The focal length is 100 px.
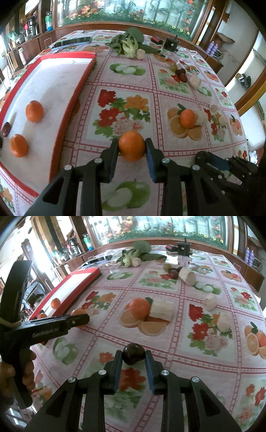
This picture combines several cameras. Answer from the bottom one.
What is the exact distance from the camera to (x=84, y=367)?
13.9cm

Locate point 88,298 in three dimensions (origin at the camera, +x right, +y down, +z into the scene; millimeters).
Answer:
(-115, -73, 242)

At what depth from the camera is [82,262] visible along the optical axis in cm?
118.7

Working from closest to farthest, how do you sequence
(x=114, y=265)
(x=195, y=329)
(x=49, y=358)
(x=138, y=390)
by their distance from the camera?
(x=138, y=390), (x=195, y=329), (x=49, y=358), (x=114, y=265)

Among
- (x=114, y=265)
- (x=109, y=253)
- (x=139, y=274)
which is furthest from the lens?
(x=109, y=253)

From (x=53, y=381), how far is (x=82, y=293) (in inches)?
9.80

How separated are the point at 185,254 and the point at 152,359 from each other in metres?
0.450

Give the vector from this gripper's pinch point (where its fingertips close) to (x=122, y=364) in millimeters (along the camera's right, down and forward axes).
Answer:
(-14, 15, 4)

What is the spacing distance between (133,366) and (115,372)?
53 millimetres

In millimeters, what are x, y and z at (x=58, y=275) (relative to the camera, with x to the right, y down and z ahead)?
(-1576, -1105, 1557)

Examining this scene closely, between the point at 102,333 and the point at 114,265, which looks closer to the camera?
the point at 102,333

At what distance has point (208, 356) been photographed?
10.9 centimetres

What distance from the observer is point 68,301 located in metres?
0.227

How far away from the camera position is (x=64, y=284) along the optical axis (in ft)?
1.165

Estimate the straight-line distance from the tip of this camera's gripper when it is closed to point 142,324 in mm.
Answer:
56

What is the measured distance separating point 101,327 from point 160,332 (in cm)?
10.2

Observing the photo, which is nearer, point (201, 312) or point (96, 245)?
point (201, 312)

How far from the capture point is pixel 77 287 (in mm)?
239

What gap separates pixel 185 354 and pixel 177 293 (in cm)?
12.9

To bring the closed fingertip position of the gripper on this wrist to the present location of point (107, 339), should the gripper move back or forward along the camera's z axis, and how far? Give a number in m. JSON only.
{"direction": "forward", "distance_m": 0.031}

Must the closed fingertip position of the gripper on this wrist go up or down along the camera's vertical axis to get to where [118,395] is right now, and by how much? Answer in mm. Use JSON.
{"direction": "down", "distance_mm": 51}

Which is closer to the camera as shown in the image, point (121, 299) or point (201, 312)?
point (201, 312)

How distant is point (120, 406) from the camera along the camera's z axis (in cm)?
9.8

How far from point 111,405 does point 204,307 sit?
0.724 ft

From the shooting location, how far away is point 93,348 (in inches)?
6.10

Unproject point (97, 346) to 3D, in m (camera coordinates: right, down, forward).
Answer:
(-0.055, 0.032, 0.156)

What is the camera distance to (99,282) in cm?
28.3
